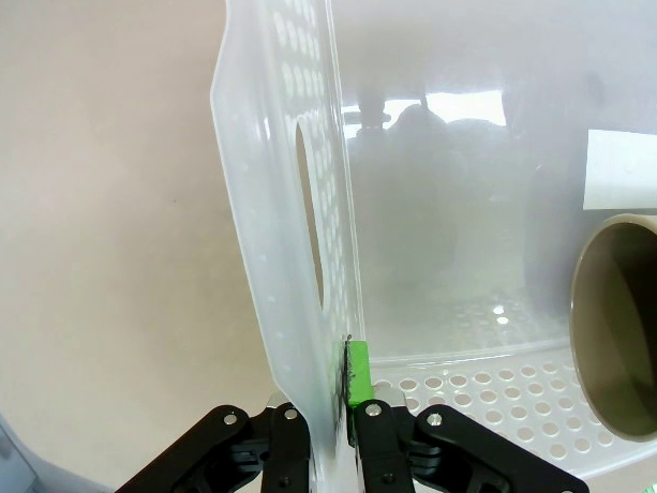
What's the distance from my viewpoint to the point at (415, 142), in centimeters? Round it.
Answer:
16 cm
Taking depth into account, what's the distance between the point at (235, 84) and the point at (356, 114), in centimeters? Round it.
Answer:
9 cm
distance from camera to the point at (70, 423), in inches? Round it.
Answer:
11 in
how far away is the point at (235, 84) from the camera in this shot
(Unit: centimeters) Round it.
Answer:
8 cm
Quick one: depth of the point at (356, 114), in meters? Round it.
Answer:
0.16 m
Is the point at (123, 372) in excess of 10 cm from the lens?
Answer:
yes
